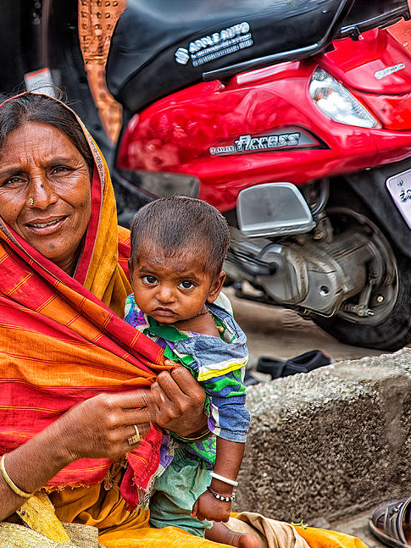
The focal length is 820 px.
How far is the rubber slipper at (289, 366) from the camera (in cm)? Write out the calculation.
Edges: (255, 369), (331, 359)
Physical size across the line of sight: about 36.0 cm
Apparent size = sqrt((331 - 255)^2 + (369 - 359)^2) = 77 px
Distance from the camera = focal length * physical size / apparent size = 820 * 36.0 / 77 = 383.4 cm
